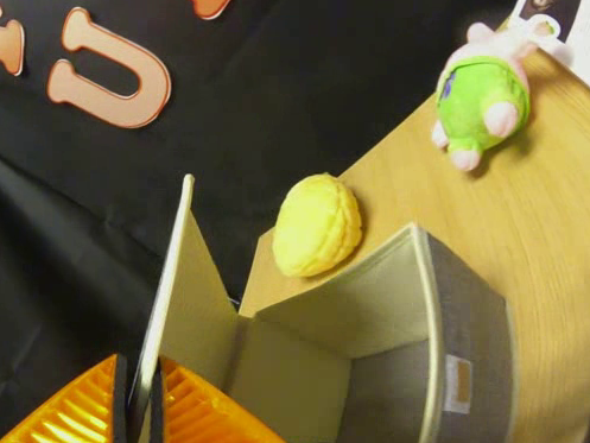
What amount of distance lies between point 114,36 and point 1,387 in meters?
0.925

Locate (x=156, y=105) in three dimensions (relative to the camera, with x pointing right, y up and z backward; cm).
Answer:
(-28.6, 28.9, -76.2)

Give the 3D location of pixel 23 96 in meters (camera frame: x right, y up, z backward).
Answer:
(-0.667, 0.372, -0.762)

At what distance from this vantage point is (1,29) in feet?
2.009

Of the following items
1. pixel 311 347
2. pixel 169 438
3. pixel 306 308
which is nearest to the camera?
pixel 169 438

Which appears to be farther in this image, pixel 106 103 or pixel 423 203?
pixel 106 103

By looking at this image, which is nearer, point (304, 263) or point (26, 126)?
point (304, 263)

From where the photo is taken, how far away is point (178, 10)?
1.945 feet

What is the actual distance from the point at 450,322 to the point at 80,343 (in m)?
0.877

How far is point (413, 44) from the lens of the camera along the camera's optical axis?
0.610 meters

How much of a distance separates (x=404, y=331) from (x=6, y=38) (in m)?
1.019

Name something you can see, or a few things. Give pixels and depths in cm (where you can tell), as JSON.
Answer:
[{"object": "wooden table", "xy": [568, 226]}, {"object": "grey fabric storage box", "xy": [455, 347]}, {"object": "yellow bumpy ball-like toy", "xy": [318, 226], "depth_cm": 54.7}]

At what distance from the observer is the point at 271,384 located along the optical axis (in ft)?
1.032

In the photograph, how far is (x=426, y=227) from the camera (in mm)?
492

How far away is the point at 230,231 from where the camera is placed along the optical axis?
1.014 m

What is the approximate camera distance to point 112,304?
903 mm

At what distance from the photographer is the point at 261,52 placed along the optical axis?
0.656 meters

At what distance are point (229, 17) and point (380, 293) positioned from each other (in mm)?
585
